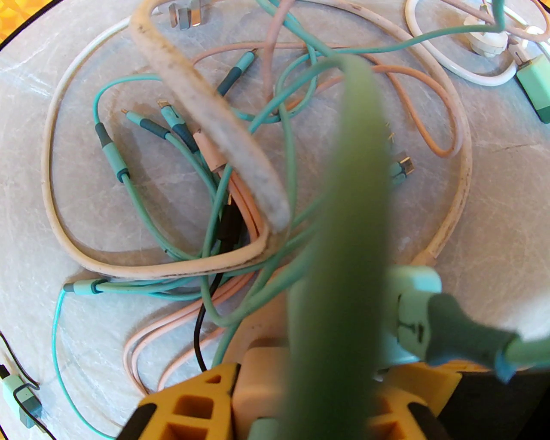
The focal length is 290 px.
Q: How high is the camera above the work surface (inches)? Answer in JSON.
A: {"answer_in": 5.5}
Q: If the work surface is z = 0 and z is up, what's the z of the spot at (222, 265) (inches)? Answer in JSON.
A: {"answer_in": 0.7}
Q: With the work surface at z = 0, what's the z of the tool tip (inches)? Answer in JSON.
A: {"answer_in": 1.9}
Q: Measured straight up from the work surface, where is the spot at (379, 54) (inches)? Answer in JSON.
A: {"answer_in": 0.0}
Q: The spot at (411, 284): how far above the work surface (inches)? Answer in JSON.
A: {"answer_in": 2.8}
